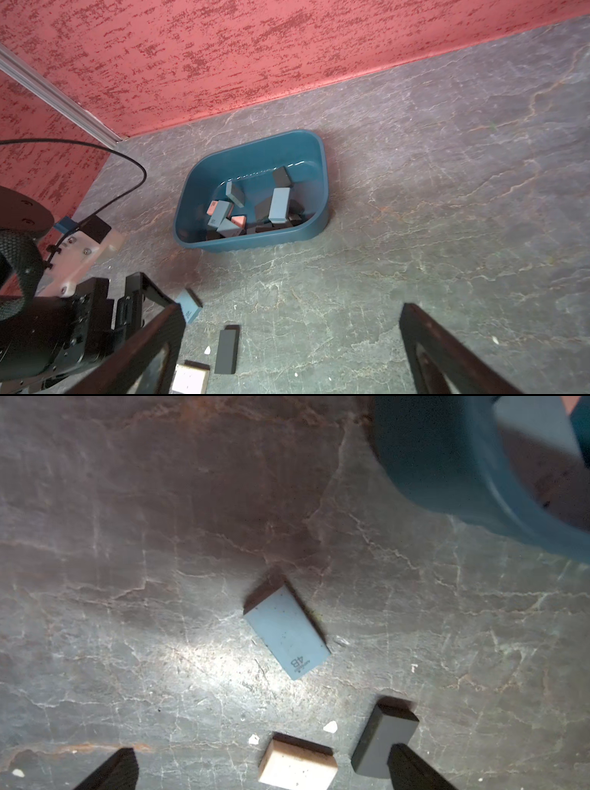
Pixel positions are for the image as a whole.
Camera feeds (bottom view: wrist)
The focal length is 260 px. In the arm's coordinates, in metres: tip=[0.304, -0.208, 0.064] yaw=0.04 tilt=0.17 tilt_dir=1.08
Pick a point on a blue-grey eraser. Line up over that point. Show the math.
Blue-grey eraser: at (286, 630)
Where the gripper would land: (254, 676)
Gap right in the picture ≈ 0.015 m
Gap up in the picture ≈ 0.030 m
Picture right, in the arm's axes = (cos(yaw), sin(yaw)) = (cos(0.04), sin(0.04)) = (0.999, 0.040)
Picture up, in the arm's axes = (-sin(yaw), cos(yaw)) = (-0.040, 0.999)
Move = gap right × picture right + gap up × picture up = 0.015 × (0.999, 0.040) + 0.030 × (-0.040, 0.999) = (0.014, 0.031) m
Target = tip + move = (0.304, -0.208) + (0.014, 0.031) = (0.318, -0.177) m
Distance to move = √(0.014² + 0.031²) = 0.034 m
Already lined up (within 0.02 m)? 0.034 ≥ 0.02, so no
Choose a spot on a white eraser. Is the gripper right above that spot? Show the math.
White eraser: at (296, 768)
Where the gripper would land: (254, 676)
Gap right in the picture ≈ 0.024 m
Gap up in the picture ≈ -0.055 m
Picture right, in the arm's axes = (cos(yaw), sin(yaw)) = (cos(0.04), sin(0.04)) = (0.999, 0.040)
Picture up, in the arm's axes = (-sin(yaw), cos(yaw)) = (-0.040, 0.999)
Move = gap right × picture right + gap up × picture up = 0.024 × (0.999, 0.040) + (-0.055) × (-0.040, 0.999) = (0.026, -0.054) m
Target = tip + move = (0.304, -0.208) + (0.026, -0.054) = (0.330, -0.262) m
Distance to move = √(0.026² + (-0.054)²) = 0.060 m
Lined up (within 0.02 m)? 0.060 ≥ 0.02, so no
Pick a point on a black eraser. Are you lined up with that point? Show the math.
Black eraser: at (381, 743)
Where the gripper would land: (254, 676)
Gap right in the picture ≈ 0.075 m
Gap up in the picture ≈ -0.041 m
Picture right, in the arm's axes = (cos(yaw), sin(yaw)) = (cos(0.04), sin(0.04)) = (0.999, 0.040)
Picture up, in the arm's axes = (-sin(yaw), cos(yaw)) = (-0.040, 0.999)
Move = gap right × picture right + gap up × picture up = 0.075 × (0.999, 0.040) + (-0.041) × (-0.040, 0.999) = (0.077, -0.038) m
Target = tip + move = (0.304, -0.208) + (0.077, -0.038) = (0.381, -0.246) m
Distance to move = √(0.077² + (-0.038)²) = 0.086 m
Lined up (within 0.02 m)? 0.086 ≥ 0.02, so no
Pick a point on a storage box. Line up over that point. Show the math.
Storage box: at (455, 464)
Where the gripper would land: (254, 676)
Gap right in the picture ≈ 0.048 m
Gap up in the picture ≈ 0.091 m
Picture right, in the arm's axes = (cos(yaw), sin(yaw)) = (cos(0.04), sin(0.04)) = (0.999, 0.040)
Picture up, in the arm's axes = (-sin(yaw), cos(yaw)) = (-0.040, 0.999)
Move = gap right × picture right + gap up × picture up = 0.048 × (0.999, 0.040) + 0.091 × (-0.040, 0.999) = (0.044, 0.093) m
Target = tip + move = (0.304, -0.208) + (0.044, 0.093) = (0.348, -0.115) m
Distance to move = √(0.044² + 0.093²) = 0.103 m
Already lined up (within 0.02 m)? 0.103 ≥ 0.02, so no
